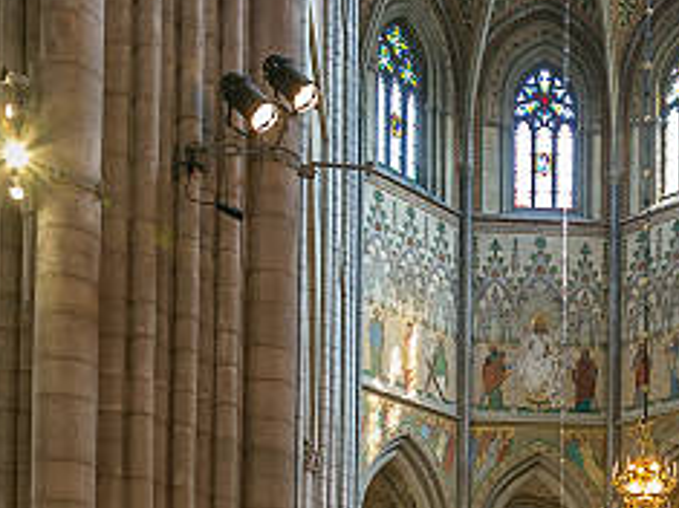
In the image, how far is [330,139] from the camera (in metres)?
29.5

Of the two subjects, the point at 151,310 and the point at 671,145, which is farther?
the point at 671,145

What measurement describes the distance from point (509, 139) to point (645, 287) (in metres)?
4.22

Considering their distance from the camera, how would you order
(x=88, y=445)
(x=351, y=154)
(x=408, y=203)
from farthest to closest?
1. (x=408, y=203)
2. (x=351, y=154)
3. (x=88, y=445)

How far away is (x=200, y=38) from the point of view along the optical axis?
14.3 m

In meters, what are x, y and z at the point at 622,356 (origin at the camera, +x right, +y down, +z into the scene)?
(5.41, 1.96, 39.65)

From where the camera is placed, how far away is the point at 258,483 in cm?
1444

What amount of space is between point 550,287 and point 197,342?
87.4 ft

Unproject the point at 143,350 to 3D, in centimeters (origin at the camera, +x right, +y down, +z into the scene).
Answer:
(-123, 61, 1332)

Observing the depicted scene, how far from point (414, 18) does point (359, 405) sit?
28.9 ft

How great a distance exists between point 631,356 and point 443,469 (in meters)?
4.20

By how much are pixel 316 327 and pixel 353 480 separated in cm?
616

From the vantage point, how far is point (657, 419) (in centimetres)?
3881

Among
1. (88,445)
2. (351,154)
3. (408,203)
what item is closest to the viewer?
(88,445)

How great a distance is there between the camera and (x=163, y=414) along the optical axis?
44.7ft

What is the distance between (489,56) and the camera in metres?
41.6

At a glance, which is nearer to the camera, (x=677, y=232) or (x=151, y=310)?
(x=151, y=310)

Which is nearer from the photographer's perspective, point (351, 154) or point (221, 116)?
point (221, 116)

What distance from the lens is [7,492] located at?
13.0 metres

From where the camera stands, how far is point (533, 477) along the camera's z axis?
3978 centimetres

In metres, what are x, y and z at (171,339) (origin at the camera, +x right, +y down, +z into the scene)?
(-1.08, 0.56, 13.72)

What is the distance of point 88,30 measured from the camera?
13.3 m

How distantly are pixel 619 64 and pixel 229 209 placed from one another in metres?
28.2
